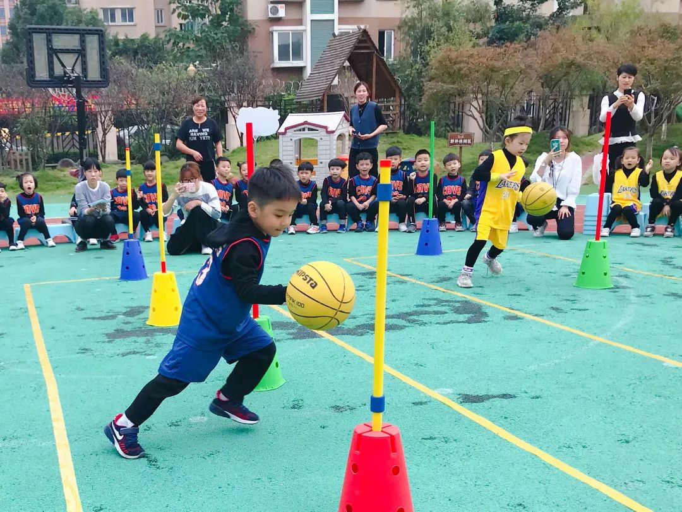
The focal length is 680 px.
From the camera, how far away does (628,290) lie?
296 inches

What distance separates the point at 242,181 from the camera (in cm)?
1248

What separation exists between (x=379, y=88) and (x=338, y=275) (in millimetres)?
22780

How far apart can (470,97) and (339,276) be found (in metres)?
23.0

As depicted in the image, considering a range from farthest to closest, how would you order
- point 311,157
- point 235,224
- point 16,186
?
point 311,157 → point 16,186 → point 235,224

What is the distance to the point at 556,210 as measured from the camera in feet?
37.8

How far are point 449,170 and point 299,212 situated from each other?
2993mm

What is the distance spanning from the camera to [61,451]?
383 centimetres

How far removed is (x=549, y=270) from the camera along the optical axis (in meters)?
8.70

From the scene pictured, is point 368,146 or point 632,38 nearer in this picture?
point 368,146

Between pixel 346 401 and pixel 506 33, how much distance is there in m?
30.1

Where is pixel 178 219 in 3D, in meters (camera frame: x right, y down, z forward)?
(-3.14, -0.70, 13.05)

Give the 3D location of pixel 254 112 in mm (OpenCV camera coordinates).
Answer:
(-801, -1325, 6242)

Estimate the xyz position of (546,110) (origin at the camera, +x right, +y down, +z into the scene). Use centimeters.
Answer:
(832, -589, 2741)

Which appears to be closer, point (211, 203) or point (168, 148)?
point (211, 203)

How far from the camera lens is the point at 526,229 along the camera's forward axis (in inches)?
499

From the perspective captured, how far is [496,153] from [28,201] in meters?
8.25

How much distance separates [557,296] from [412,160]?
7469mm

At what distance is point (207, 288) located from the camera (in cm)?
370

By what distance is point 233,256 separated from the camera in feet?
11.4

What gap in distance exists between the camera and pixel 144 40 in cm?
4281

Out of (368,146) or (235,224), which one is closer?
(235,224)

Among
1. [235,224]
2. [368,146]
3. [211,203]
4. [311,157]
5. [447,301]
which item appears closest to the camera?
[235,224]
